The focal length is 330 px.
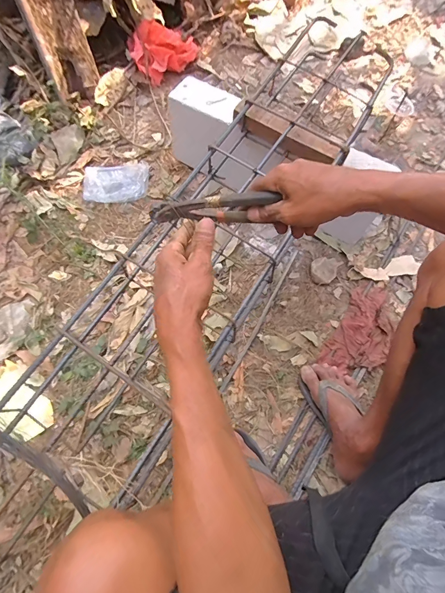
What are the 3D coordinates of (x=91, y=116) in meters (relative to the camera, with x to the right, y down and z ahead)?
(-0.404, -0.555, 1.003)

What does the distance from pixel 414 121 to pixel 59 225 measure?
1166 millimetres

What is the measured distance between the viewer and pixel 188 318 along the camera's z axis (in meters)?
0.319

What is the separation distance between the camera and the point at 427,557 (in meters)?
0.290

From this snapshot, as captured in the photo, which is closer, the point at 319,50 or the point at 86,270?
the point at 86,270

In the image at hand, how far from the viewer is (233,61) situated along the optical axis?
1.083 meters

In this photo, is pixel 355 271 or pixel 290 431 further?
pixel 355 271

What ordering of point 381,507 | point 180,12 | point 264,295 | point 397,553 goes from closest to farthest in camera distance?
1. point 397,553
2. point 381,507
3. point 264,295
4. point 180,12

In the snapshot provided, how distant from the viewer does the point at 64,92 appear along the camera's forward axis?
3.170 ft

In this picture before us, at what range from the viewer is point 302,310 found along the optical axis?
2.668 ft

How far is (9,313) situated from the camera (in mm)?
788

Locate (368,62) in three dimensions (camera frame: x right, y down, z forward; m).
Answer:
(0.514, -0.826, 1.146)

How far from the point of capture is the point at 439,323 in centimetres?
43.8

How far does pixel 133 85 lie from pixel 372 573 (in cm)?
125.9

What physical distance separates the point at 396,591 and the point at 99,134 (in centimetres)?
115.2

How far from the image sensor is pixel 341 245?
87.5 cm

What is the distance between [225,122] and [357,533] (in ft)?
2.656

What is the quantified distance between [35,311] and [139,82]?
2.565 feet

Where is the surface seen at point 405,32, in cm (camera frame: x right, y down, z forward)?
(70.0, -101.0, 124.7)

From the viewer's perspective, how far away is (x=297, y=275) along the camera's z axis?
84.7 centimetres

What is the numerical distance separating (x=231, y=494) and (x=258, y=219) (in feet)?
0.987

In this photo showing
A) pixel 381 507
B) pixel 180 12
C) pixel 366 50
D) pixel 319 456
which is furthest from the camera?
pixel 366 50

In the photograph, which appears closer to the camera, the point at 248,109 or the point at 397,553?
the point at 397,553
